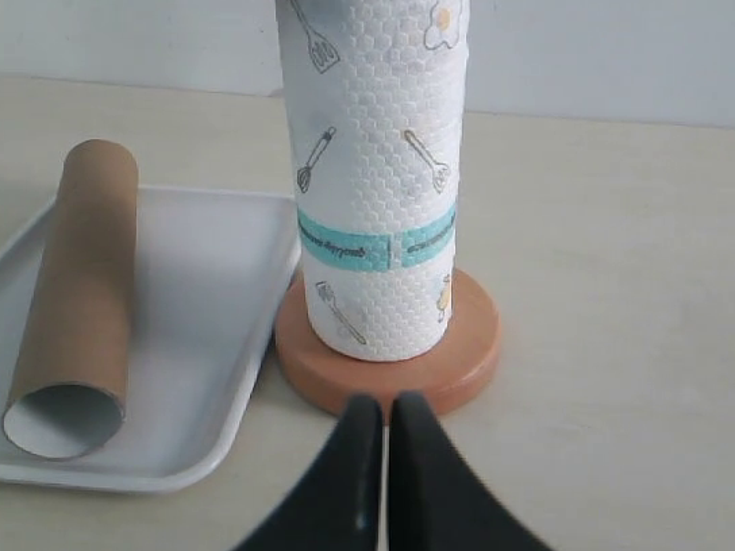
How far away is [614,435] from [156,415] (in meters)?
0.233

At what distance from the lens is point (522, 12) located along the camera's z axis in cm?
59.2

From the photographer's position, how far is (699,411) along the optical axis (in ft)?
1.125

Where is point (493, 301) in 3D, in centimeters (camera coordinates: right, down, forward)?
(7.4, 1.5, 38.9)

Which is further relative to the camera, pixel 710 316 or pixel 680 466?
pixel 710 316

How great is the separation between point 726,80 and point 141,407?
55.4 cm

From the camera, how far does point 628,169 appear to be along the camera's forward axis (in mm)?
565

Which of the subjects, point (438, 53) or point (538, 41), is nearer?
point (438, 53)

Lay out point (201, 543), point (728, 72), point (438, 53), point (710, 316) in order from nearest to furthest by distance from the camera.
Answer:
1. point (438, 53)
2. point (201, 543)
3. point (710, 316)
4. point (728, 72)

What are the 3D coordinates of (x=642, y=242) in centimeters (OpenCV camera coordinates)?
(19.7, -2.4, 47.3)

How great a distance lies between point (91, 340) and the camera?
337mm

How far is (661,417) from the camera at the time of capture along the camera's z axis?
33.9cm

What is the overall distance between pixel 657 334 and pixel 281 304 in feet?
0.735

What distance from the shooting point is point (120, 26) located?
2.272 feet

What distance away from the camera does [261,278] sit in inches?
17.49

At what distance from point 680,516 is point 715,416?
0.070 m

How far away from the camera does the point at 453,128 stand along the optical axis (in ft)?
0.915

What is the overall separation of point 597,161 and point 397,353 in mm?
333

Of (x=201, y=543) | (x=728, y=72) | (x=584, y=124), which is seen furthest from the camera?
(x=584, y=124)

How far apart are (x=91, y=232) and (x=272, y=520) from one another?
0.363 metres

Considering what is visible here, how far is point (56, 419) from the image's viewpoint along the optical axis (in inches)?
13.24

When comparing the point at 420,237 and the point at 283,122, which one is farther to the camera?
the point at 283,122

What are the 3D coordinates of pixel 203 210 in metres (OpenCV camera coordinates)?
(-0.126, -0.050, 0.517)
